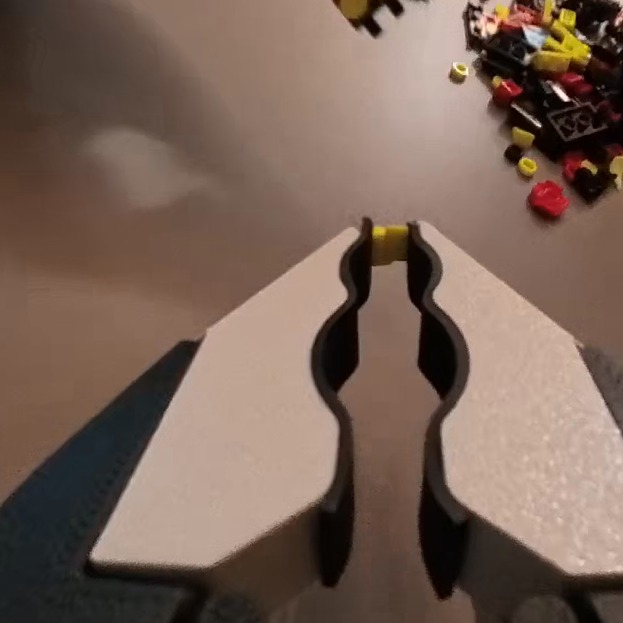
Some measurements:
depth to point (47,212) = 188 millimeters
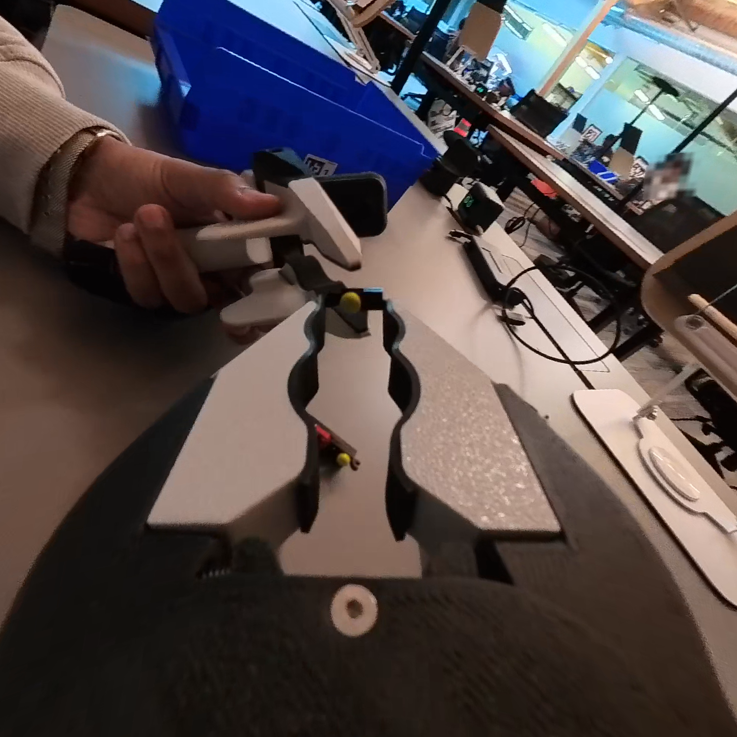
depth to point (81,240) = 198 millimeters
